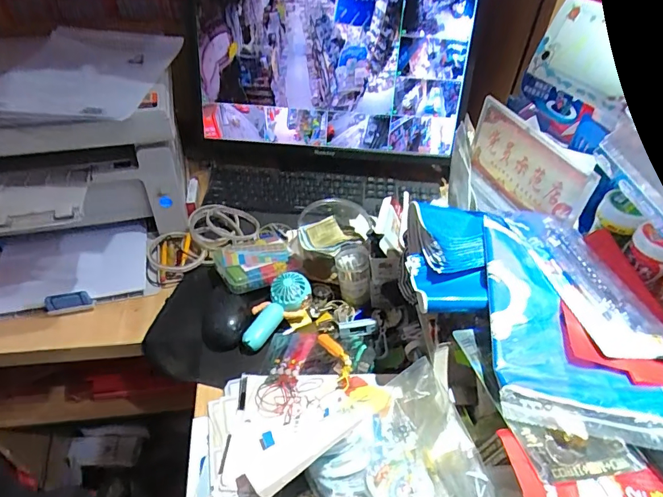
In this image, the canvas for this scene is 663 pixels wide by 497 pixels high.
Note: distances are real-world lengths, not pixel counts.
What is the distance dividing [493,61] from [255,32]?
0.395 metres

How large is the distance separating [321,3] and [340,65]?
98 mm

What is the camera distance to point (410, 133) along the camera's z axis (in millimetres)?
820

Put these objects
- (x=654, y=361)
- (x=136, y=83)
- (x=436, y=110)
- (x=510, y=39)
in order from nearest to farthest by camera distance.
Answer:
(x=654, y=361), (x=136, y=83), (x=510, y=39), (x=436, y=110)

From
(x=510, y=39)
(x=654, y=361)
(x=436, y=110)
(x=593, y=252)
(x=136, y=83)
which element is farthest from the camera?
(x=436, y=110)

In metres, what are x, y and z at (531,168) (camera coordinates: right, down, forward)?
(0.260, -0.104, 0.585)

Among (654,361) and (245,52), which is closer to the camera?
(654,361)

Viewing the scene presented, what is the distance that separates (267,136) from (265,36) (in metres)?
0.173

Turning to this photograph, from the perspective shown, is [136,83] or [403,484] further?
[136,83]

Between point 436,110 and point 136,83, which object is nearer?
point 136,83

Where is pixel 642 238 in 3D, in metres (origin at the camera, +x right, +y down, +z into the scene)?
(0.323, -0.010, 0.466)

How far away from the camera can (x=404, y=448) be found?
405mm

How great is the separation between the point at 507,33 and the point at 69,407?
944 millimetres

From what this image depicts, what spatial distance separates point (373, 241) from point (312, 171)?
31.2 centimetres

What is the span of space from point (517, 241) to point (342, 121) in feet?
1.428

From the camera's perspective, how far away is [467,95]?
0.784m

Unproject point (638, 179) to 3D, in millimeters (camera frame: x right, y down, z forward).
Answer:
(289, -64, 423)

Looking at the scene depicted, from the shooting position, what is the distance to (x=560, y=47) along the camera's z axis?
593mm

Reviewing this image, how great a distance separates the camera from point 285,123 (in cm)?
82.7

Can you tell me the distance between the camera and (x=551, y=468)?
33.6cm

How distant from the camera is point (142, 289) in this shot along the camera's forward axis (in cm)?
66.3

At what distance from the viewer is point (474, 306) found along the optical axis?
443mm

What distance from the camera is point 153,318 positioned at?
64.1 centimetres
